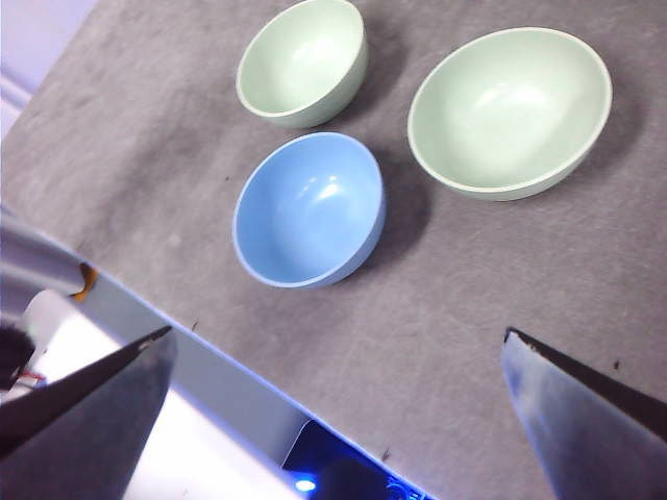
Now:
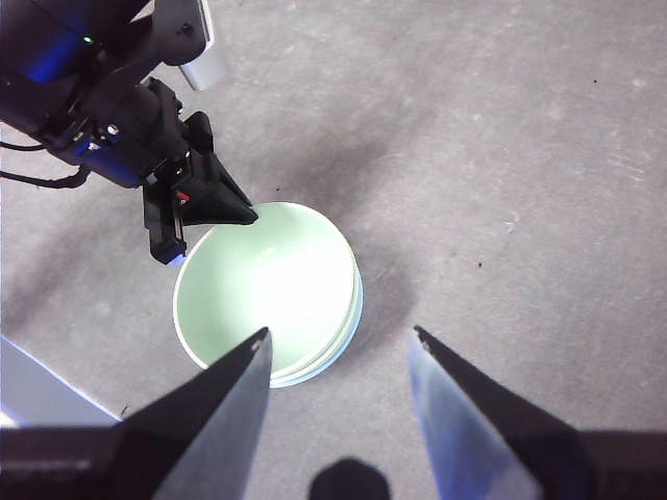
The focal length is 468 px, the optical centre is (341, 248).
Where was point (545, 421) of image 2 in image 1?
on the gripper
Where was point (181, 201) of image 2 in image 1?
moved
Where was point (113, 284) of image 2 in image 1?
[181, 219]
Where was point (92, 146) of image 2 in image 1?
moved
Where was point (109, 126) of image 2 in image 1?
moved
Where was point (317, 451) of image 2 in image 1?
[359, 354]
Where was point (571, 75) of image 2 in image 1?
out of view
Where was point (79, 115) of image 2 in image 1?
moved
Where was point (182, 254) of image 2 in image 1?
moved
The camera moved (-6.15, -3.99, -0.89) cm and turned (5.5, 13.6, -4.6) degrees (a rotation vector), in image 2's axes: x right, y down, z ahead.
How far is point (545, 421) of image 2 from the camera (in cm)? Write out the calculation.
Match in image 1: it moves with the camera, so can't triangulate
Estimated depth ≈ 8.4 cm
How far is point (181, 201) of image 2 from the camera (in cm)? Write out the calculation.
Match in image 1: it moved, so can't triangulate
Estimated depth ≈ 32.1 cm
